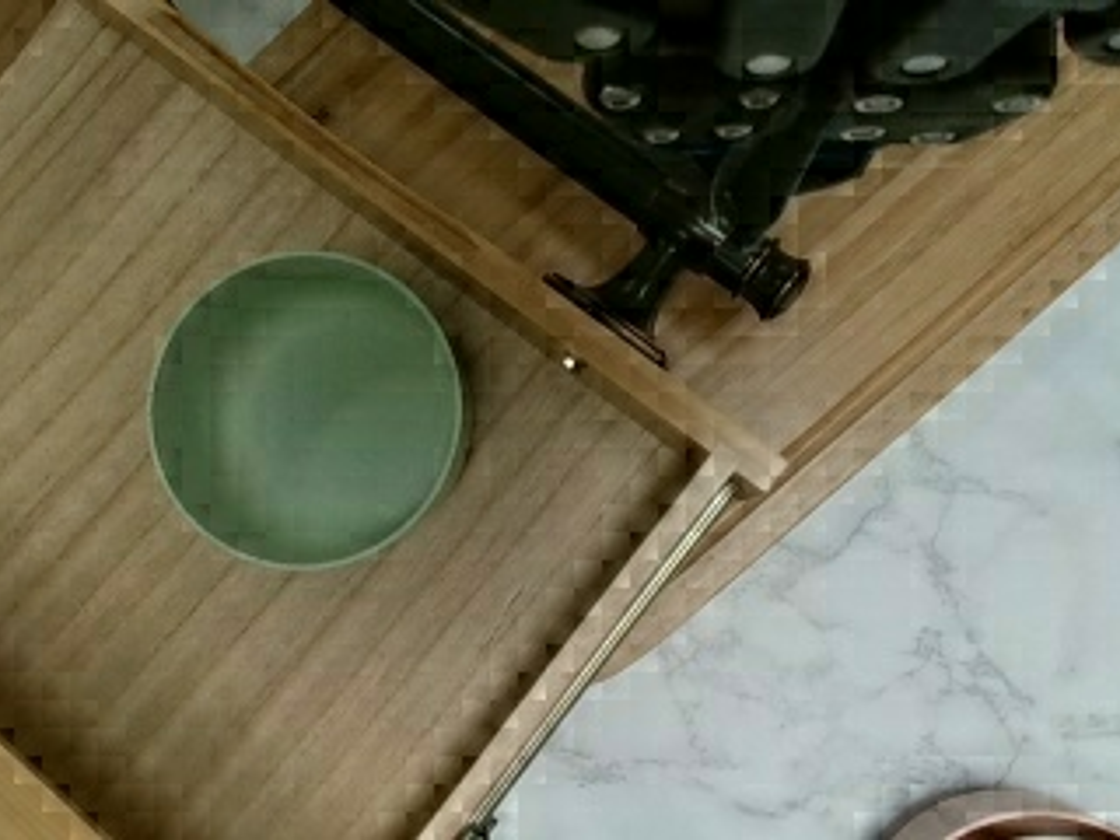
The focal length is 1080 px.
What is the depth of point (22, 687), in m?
0.431
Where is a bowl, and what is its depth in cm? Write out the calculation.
Pixel: (302, 411)
Opposite edges: (164, 481), (446, 341)
Span in pixels = √((446 − 164)² + (481 − 341)²) = 315 px
Physical span ≈ 11.5 cm
Depth = focal length × physical span ÷ span in pixels = 1080 × 11.5 ÷ 315 = 39.4 cm
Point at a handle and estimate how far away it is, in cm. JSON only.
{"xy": [586, 148], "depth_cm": 36.7}
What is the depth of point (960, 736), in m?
0.423
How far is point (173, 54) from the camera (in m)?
0.386
